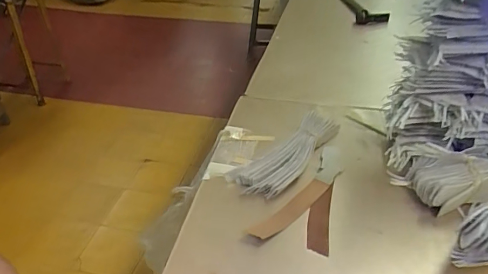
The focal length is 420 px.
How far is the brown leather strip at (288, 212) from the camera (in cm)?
51.0
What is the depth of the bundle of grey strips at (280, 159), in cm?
60.6
